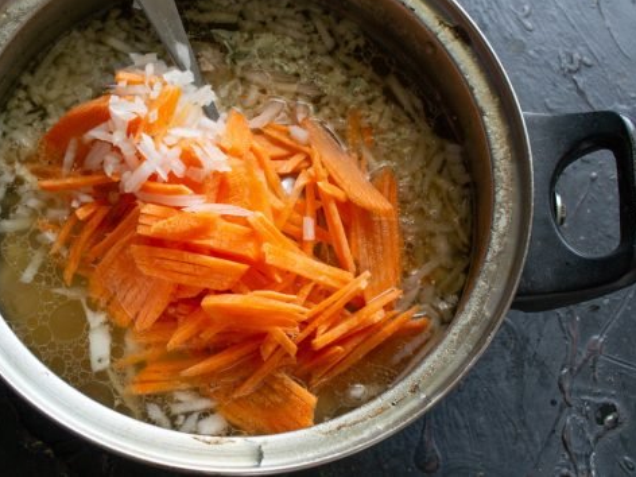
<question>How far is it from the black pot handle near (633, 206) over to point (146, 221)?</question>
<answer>About 6.2 inches</answer>
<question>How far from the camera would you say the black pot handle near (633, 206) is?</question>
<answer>About 16.4 inches</answer>
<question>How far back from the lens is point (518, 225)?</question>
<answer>About 16.5 inches</answer>
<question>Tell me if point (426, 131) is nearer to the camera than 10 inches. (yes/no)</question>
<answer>No</answer>
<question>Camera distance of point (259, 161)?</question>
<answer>About 17.8 inches</answer>
